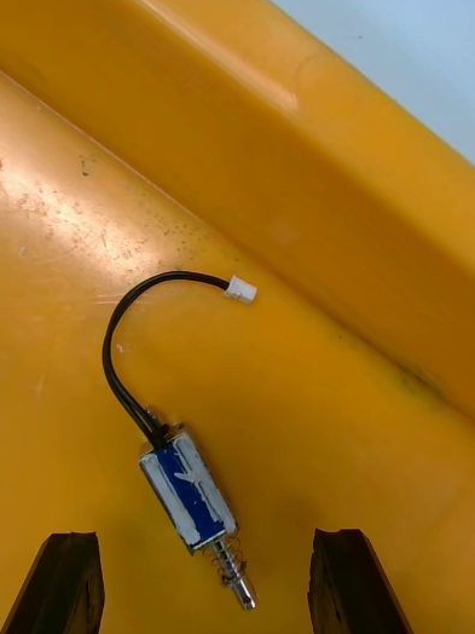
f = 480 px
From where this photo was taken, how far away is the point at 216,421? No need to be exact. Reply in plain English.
From the viewpoint of this photo, the point at 216,421 is 0.14 meters away.
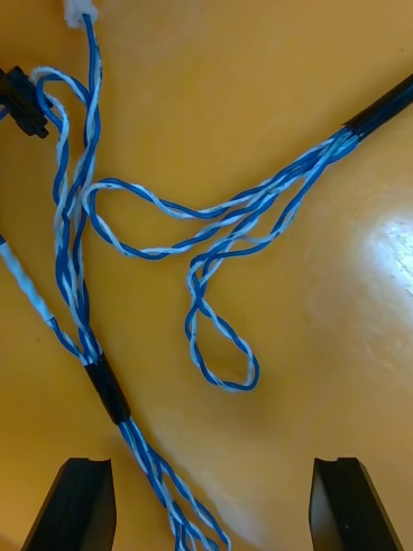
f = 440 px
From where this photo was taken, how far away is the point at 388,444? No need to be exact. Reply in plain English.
From the viewpoint of this photo, the point at 388,444 is 0.13 meters away.
